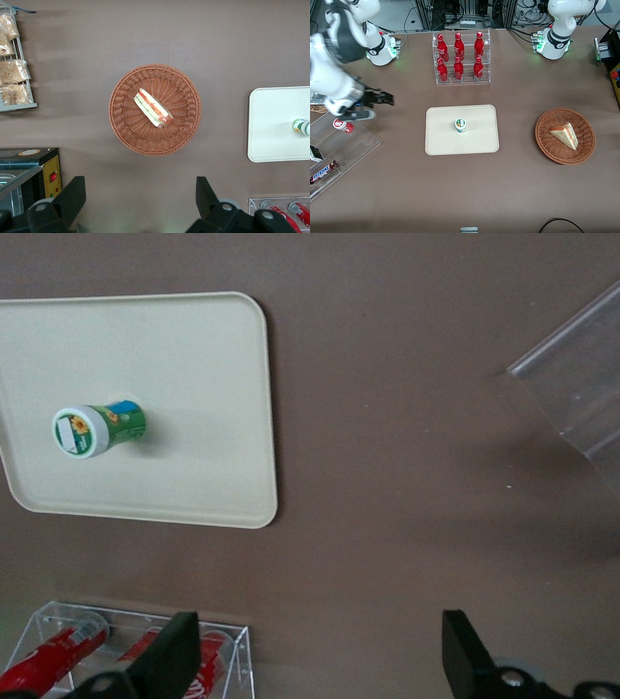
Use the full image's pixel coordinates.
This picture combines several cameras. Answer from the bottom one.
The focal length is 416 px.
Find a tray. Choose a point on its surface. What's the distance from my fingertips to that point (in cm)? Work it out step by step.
Where the fingertips would meet: at (322, 613), depth ≈ 15.5 cm
Tray: at (204, 364), depth ≈ 46.2 cm
Ahead = object depth - fingertip depth = 46.2 - 15.5 = 30.7 cm
Right of the fingertips ≈ -15.2 cm
Down from the fingertips ≈ -17.4 cm
Straight-line distance = √(ahead² + right² + down²) = √(30.7² + (-15.2)² + (-17.4)²) = 38.4 cm
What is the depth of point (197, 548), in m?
0.541
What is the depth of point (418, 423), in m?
0.442
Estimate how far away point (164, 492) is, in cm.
52.2
